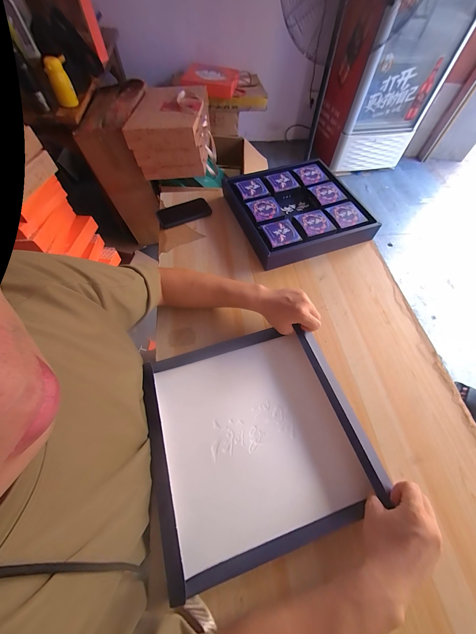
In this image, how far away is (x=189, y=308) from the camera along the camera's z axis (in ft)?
1.820

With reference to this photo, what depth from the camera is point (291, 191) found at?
743 millimetres

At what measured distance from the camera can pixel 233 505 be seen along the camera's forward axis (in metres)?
0.396

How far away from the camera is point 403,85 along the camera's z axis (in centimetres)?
178.4

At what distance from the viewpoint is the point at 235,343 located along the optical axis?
51.1 centimetres

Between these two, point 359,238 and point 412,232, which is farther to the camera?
point 412,232

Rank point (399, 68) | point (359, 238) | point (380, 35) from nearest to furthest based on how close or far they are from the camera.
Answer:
point (359, 238) < point (380, 35) < point (399, 68)

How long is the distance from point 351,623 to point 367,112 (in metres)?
2.764

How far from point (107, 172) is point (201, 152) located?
19.52 inches

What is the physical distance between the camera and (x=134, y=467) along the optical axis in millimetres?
330

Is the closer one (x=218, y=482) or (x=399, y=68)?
(x=218, y=482)

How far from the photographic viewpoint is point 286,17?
1.255 meters

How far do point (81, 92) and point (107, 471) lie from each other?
62.06 inches

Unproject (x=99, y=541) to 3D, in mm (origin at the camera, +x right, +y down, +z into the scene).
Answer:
(-133, 215, 230)

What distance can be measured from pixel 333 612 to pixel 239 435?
231 mm

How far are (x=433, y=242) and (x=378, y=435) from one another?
6.875 feet

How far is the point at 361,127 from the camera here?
6.810 ft

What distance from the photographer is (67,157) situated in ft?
6.163

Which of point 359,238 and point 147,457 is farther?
point 359,238

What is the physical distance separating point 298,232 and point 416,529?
604 mm

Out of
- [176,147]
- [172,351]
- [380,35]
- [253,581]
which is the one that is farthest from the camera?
[380,35]

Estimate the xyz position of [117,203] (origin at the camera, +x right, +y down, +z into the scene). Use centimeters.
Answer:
(-70.8, -66.8, 140.7)

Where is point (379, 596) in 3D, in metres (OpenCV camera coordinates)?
(0.165, 0.325, 0.279)
